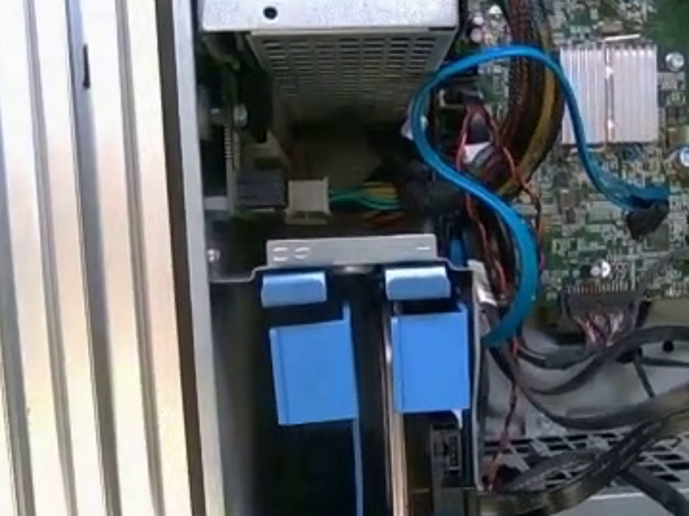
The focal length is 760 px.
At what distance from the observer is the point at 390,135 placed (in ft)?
1.065

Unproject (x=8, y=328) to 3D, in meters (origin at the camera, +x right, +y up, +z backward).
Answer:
(-0.147, -0.032, -0.348)

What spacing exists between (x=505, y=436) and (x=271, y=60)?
19.7 centimetres

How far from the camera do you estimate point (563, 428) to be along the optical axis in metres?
0.338

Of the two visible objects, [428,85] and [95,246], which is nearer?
[428,85]

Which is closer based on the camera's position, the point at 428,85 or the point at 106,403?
the point at 428,85

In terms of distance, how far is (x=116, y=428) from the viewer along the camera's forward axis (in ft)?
1.146

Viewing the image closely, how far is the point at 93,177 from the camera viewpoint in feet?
1.146

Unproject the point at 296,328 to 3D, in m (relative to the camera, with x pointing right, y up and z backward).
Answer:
(-0.012, -0.019, -0.198)

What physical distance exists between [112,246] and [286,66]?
0.161 meters

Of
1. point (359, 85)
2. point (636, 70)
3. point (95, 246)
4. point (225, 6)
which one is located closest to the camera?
point (225, 6)

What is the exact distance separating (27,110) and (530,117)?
0.218m

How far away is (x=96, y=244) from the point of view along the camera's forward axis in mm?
349

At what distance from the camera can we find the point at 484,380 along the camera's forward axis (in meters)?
0.329

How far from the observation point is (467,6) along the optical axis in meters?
0.310

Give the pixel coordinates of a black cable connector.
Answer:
(490, 507)

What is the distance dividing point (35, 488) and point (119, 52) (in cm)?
19.7

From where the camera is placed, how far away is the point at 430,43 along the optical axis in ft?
0.662
